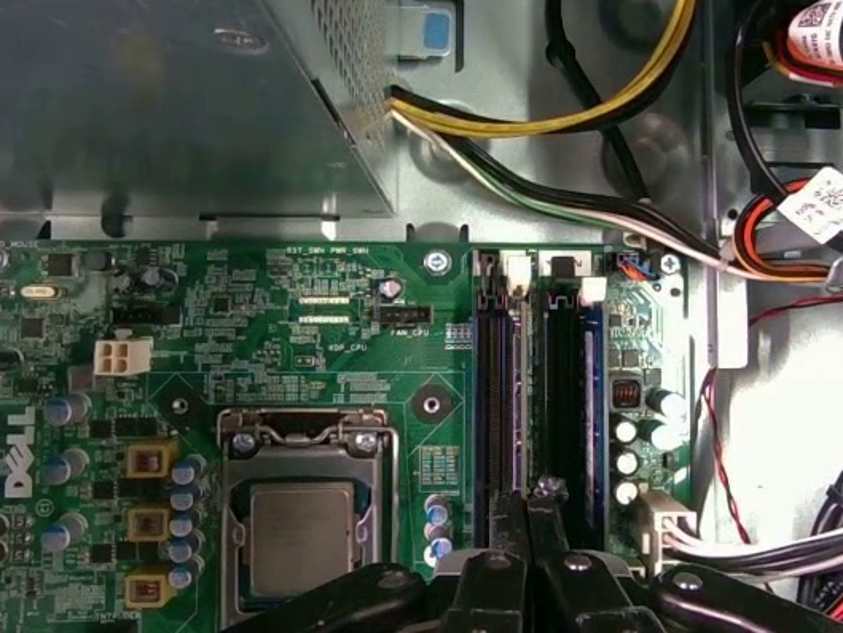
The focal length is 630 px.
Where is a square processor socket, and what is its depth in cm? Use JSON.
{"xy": [300, 522], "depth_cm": 18.3}
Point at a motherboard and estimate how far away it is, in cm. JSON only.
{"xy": [222, 426], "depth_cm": 18.7}
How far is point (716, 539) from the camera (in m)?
0.205
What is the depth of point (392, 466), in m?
0.188
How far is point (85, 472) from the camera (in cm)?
18.5
